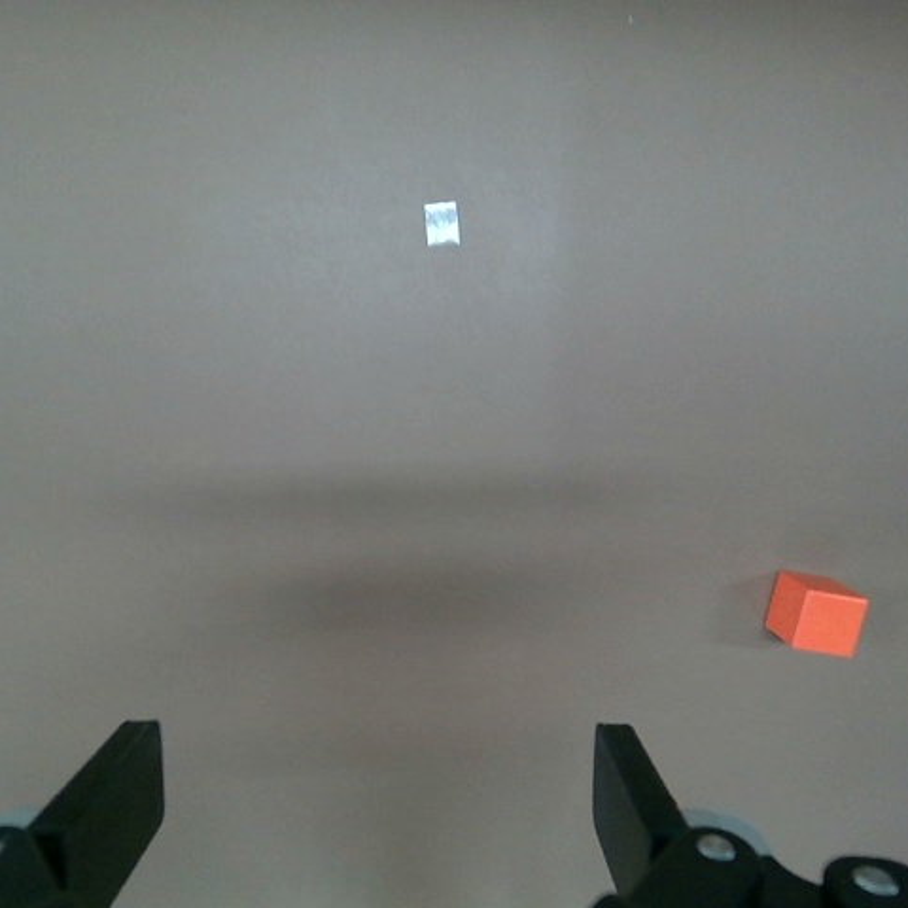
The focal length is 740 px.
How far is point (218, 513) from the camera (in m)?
0.58
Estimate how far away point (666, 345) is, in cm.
57.1
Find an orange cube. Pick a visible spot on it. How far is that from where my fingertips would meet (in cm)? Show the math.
Where the fingertips would meet: at (381, 739), depth ≈ 16.4 cm
Orange cube: at (814, 613), depth ≈ 55.9 cm
Ahead = object depth - fingertip depth = 55.9 - 16.4 = 39.5 cm
Right of the fingertips ≈ 30.7 cm
Down from the fingertips ≈ 5.4 cm
Straight-line distance = sqrt(ahead^2 + right^2 + down^2) = sqrt(39.5^2 + 30.7^2 + 5.4^2) = 50.3 cm
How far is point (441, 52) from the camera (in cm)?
52.9
